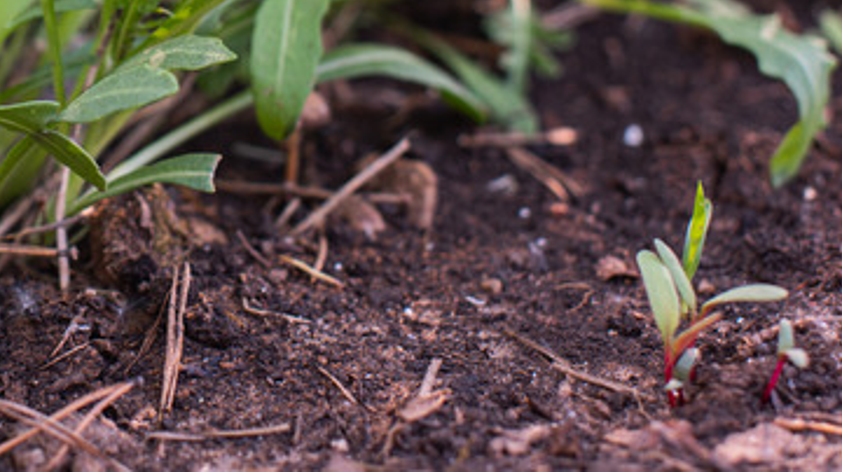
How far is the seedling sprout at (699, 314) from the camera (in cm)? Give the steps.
Edges: (785, 289), (670, 404)
Physical size ≈ 2.9 cm
Size in the image = √((785 − 670)² + (404 − 289)²) = 163 px
Focal length ≈ 3020 px
Distance = focal length × physical size ÷ size in the image = 3020 × 2.9 ÷ 163 = 53.7 cm
